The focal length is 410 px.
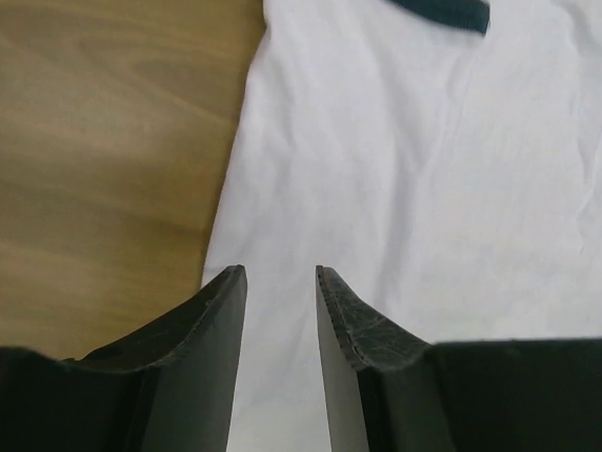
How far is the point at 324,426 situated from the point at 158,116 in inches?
6.42

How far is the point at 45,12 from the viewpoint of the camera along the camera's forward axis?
0.572 feet

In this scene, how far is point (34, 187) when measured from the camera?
0.598 feet

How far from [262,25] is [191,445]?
0.620ft

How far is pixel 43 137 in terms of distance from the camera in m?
0.181

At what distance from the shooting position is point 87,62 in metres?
0.182

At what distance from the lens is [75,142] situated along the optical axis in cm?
18.5

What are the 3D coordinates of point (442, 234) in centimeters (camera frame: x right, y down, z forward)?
(8.5, 0.5, 24.9)

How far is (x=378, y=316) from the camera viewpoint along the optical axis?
3.73 inches

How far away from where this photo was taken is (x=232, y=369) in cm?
10.7

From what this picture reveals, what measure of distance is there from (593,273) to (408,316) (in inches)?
5.86

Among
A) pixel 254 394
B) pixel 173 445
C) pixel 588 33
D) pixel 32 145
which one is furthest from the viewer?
pixel 588 33

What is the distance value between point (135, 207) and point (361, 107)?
12.7cm

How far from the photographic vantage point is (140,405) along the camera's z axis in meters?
0.049

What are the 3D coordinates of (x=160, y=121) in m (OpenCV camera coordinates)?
(-0.067, -0.049, 0.194)

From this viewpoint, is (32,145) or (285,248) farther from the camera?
(285,248)

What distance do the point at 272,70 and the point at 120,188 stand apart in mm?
93

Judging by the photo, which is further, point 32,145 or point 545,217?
point 545,217

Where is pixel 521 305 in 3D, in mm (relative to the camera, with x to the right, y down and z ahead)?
(148, 53, 276)

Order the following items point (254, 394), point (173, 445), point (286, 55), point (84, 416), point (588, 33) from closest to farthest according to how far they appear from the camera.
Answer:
1. point (84, 416)
2. point (173, 445)
3. point (286, 55)
4. point (254, 394)
5. point (588, 33)

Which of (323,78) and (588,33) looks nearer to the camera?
(323,78)

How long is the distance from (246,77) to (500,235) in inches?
7.19

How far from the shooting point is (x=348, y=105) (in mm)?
220
